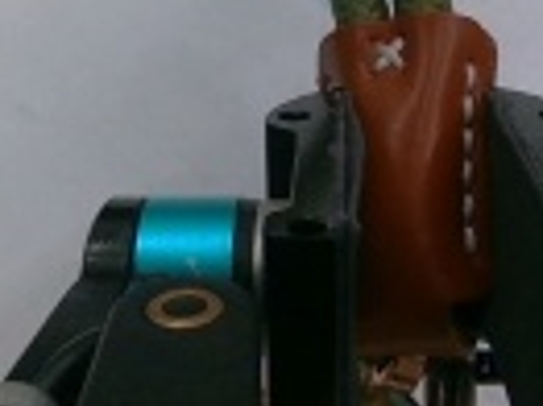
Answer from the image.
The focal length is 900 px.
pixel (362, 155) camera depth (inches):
4.0
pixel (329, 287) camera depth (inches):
3.1
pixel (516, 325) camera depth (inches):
3.6
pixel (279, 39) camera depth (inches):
7.0
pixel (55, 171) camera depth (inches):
6.9
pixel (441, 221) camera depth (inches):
4.0
